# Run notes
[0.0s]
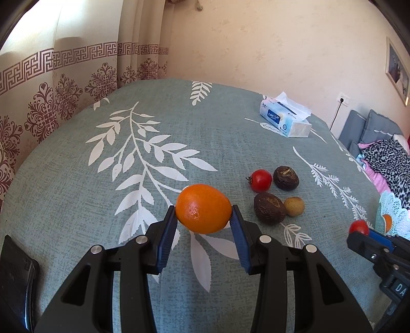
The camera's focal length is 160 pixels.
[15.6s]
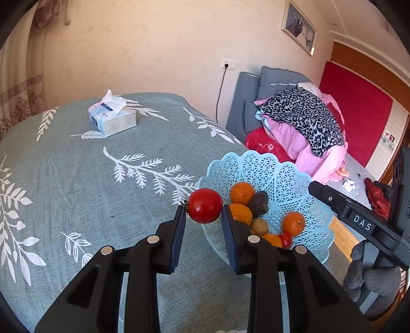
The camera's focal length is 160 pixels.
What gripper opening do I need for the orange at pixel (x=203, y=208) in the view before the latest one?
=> 40 mm.
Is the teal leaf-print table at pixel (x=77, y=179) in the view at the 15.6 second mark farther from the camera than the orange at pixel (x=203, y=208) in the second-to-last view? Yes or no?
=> Yes.
